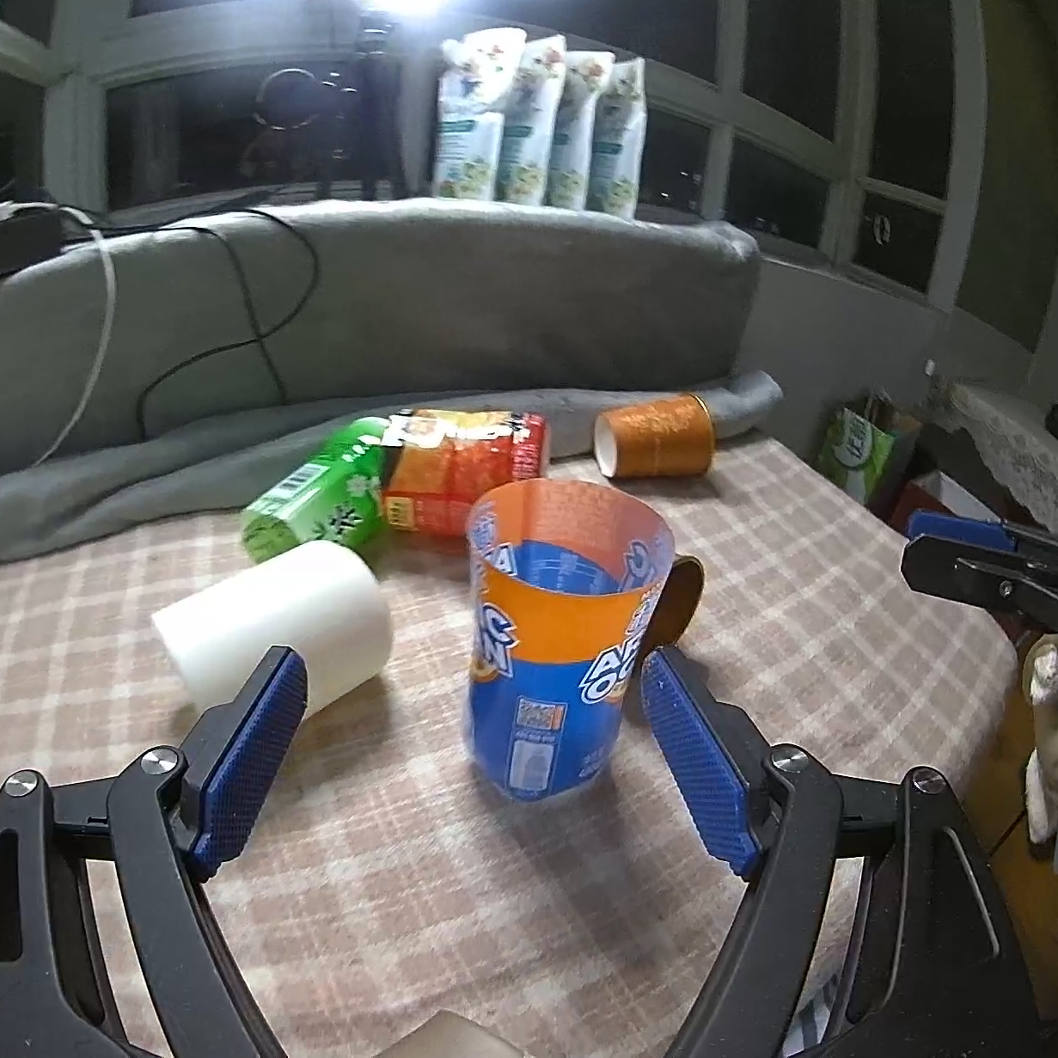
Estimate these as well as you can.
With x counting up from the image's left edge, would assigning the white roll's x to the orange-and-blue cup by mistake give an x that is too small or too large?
too small
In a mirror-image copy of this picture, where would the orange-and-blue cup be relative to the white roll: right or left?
left
